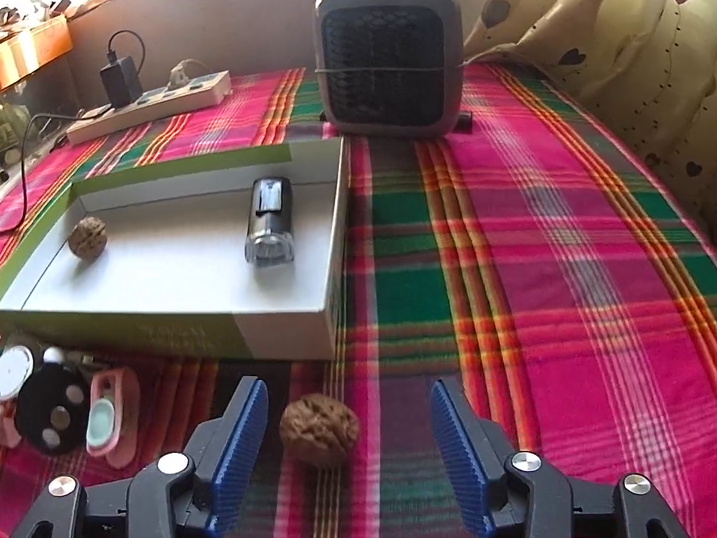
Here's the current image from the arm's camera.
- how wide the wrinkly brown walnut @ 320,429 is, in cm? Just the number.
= 2.8
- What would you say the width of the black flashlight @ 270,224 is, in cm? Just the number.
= 2.5
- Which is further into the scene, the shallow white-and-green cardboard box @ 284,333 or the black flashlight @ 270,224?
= black flashlight
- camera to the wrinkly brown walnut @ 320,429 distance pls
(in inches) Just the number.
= 5.2
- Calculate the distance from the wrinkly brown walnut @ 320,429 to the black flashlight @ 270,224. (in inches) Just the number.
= 4.7
